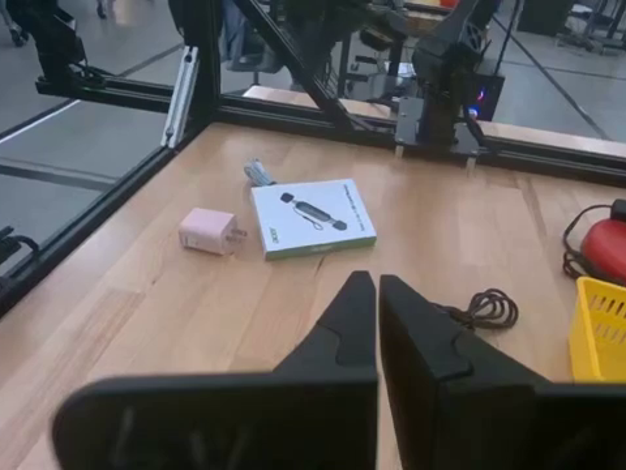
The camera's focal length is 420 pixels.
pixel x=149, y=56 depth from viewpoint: 344.9 cm
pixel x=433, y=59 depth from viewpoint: 54.5 cm
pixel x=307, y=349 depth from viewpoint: 6.8 cm
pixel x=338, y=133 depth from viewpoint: 64.5 cm
